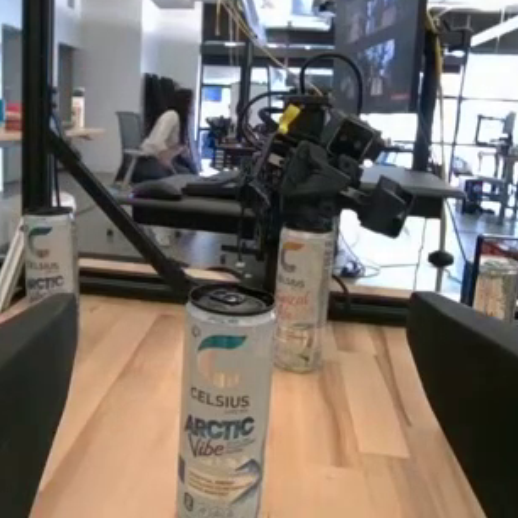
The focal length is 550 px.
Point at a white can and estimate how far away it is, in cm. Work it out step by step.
Position in the image: (49, 222)
Edge pixels: (25, 254), (76, 252)
Apparent size = √((76 − 25)² + (254 − 252)²) = 51 px
Real size ≈ 5.3 cm
Distance = focal length × real size / apparent size = 550 × 5.3 / 51 = 57.2 cm
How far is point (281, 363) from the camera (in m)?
0.597
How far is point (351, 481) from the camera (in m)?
0.419
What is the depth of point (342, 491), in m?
0.405
